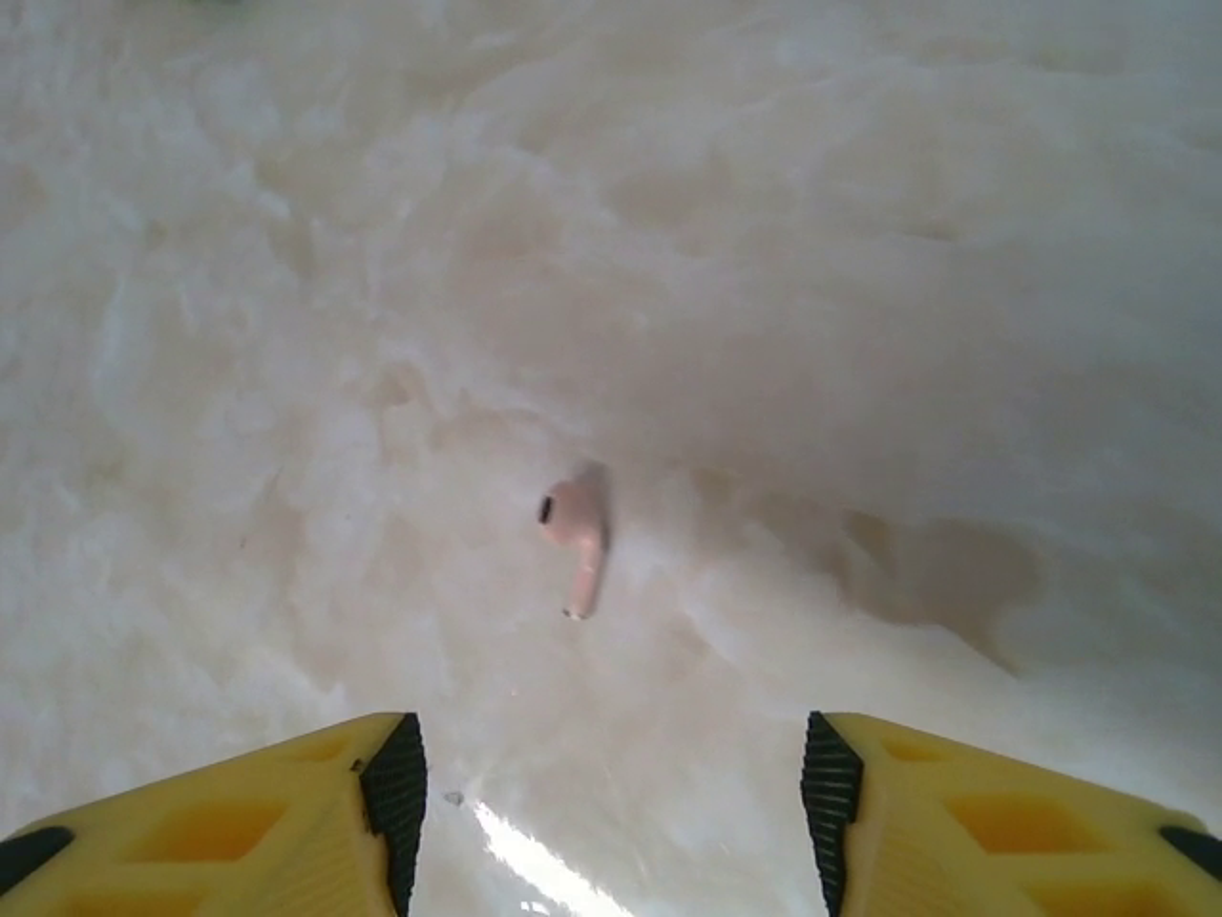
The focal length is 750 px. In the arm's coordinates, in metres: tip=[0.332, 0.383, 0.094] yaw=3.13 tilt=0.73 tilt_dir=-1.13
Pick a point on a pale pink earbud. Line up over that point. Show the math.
Pale pink earbud: pixel (575, 520)
Spot straight below the gripper: (747, 687)
Gap right in the picture ≈ -0.037 m
Gap up in the picture ≈ 0.038 m
Picture right, in the arm's axes = (cos(yaw), sin(yaw)) = (cos(3.13), sin(3.13)) = (-1.000, 0.012)
Picture up, in the arm's axes = (-sin(yaw), cos(yaw)) = (-0.012, -1.000)
Move = gap right × picture right + gap up × picture up = -0.037 × (-1.000, 0.012) + 0.038 × (-0.012, -1.000) = (0.037, -0.038) m
Target = tip + move = (0.332, 0.383) + (0.037, -0.038) = (0.369, 0.345) m
Length of the move = √(0.037² + (-0.038)²) = 0.053 m
Already lined up (within 0.02 m)? 0.053 ≥ 0.02, so no
